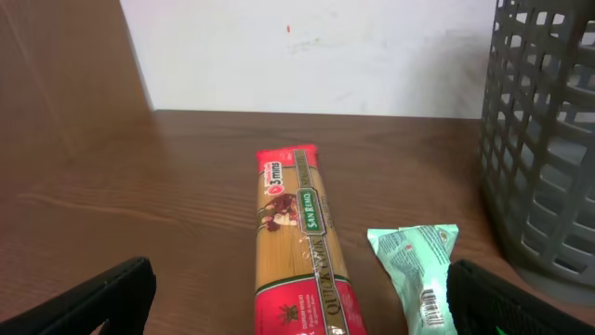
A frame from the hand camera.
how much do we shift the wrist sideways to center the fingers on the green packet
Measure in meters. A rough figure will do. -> 0.10 m to the right
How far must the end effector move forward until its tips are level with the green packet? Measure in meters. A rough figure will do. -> ~0.13 m
